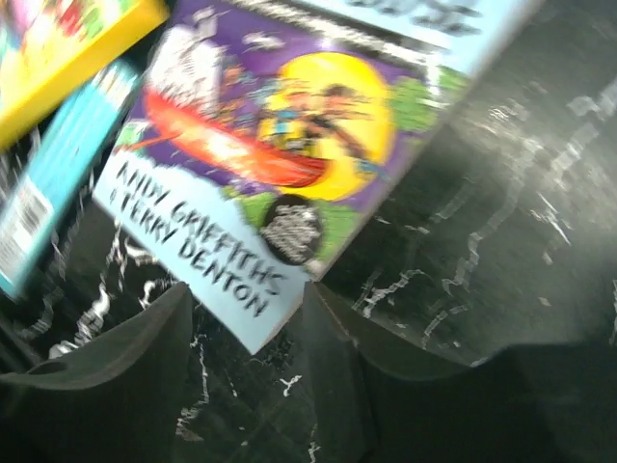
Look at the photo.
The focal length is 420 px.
the book at (296, 98) approach depth from fingertips: 8.0 cm
lateral move to align with the book at (296, 98): right by 2.2 cm
